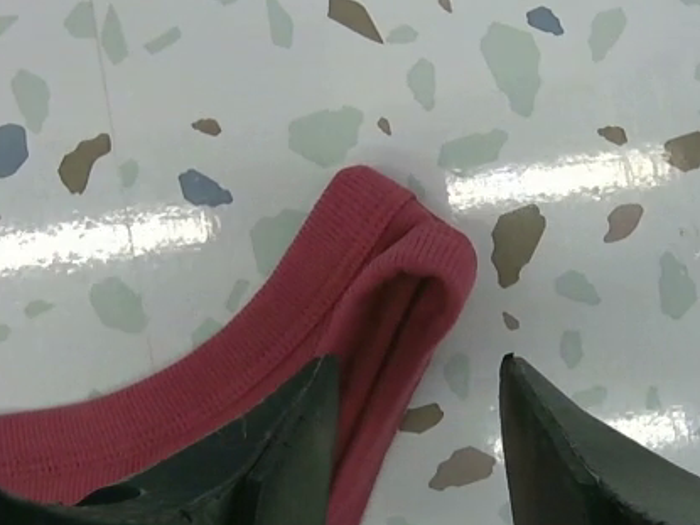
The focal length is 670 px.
Operator: The shoulder strap near 415,242 — depth? [centimeters]
Robot: 17.7 centimetres
Operator: The spot at pixel 609,73 — depth? [centimeters]
Robot: 18.7 centimetres
Operator: The spot at pixel 196,191 — depth? [centimeters]
Robot: 19.8 centimetres
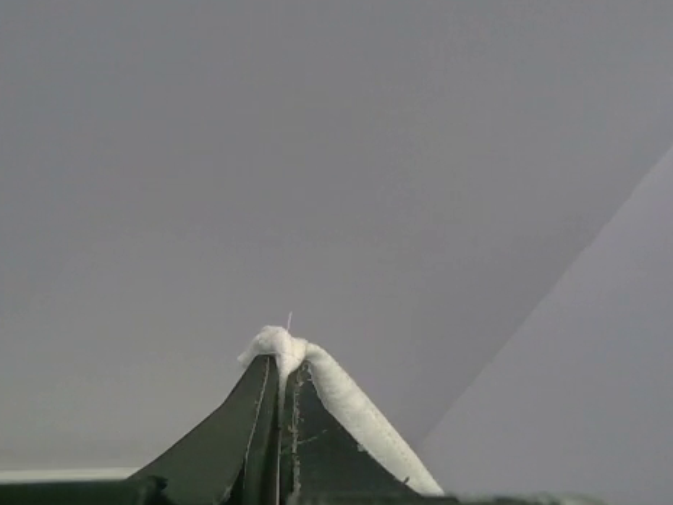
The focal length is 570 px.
Operator: The spot at pixel 414,74 — depth? [centimeters]
Robot: 55.4 centimetres
Operator: The spot at pixel 45,307 — depth? [centimeters]
Robot: 55.0 centimetres
Operator: The spot at pixel 35,47 — depth? [centimeters]
Robot: 40.9 centimetres
